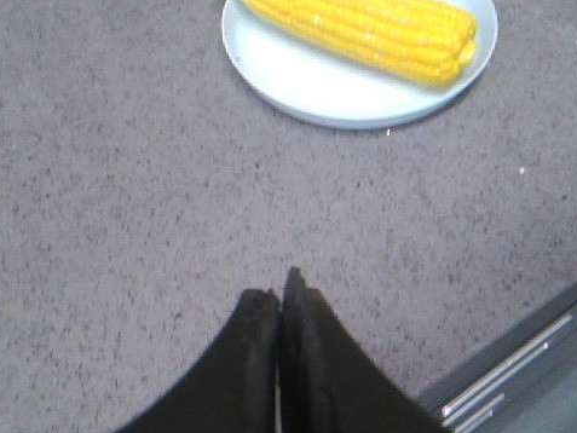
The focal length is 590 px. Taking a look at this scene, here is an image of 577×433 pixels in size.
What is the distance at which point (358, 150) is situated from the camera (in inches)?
14.17

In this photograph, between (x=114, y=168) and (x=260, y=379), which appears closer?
(x=260, y=379)

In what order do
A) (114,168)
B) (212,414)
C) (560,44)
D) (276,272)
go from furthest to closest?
(560,44)
(114,168)
(276,272)
(212,414)

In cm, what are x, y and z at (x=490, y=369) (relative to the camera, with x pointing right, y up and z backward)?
(9.6, -7.3, -28.8)

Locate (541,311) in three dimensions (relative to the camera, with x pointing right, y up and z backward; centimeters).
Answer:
(12.7, -4.7, -30.3)

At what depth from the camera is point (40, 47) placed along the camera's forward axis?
0.423 metres

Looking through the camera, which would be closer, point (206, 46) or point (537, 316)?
point (537, 316)

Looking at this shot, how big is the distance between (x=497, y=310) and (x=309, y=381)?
23.8cm

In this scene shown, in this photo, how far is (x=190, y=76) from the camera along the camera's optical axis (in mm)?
401

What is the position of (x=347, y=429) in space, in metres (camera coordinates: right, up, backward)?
(0.007, -0.025, -0.071)

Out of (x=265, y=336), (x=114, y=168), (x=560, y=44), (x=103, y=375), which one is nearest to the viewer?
(x=265, y=336)

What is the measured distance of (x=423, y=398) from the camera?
28.1 cm

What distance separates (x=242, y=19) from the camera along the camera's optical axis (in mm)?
415

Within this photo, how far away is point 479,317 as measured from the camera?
0.301m

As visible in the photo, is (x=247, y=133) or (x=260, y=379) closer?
(x=260, y=379)

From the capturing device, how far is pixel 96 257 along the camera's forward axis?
0.328 meters

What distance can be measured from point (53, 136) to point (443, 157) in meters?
0.244

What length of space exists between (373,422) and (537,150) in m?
0.320

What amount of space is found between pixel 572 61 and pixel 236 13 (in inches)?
9.02

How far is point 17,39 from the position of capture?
429 millimetres

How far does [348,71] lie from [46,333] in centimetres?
24.1

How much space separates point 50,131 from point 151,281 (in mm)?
134

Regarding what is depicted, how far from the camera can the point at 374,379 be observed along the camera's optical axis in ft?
0.282
